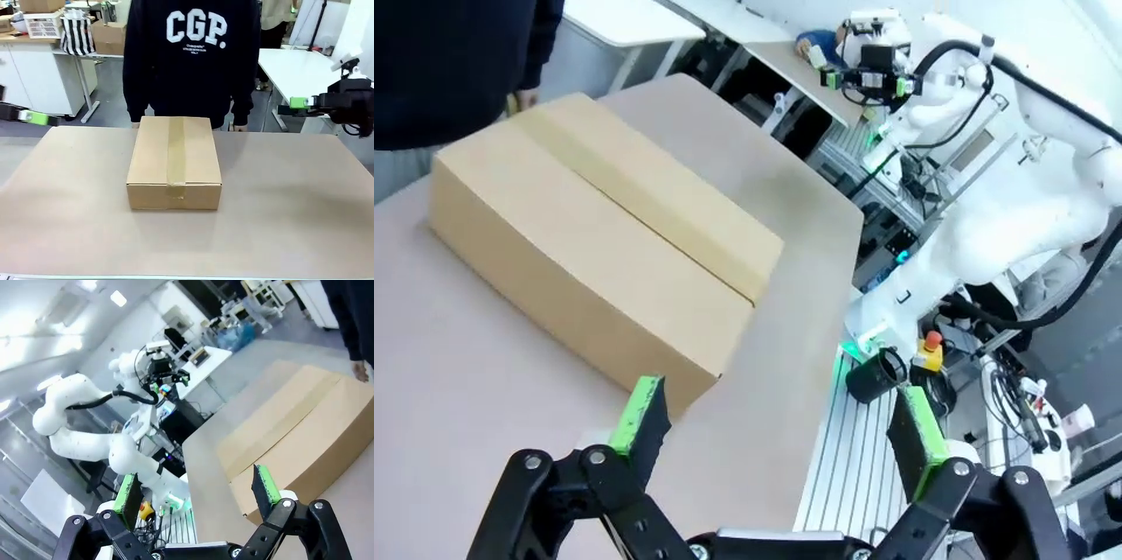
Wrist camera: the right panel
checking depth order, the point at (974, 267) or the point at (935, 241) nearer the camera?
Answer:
the point at (974, 267)
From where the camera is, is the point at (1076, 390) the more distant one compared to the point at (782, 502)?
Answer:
yes
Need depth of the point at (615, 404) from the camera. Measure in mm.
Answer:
400mm
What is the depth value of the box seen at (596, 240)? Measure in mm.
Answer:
375mm
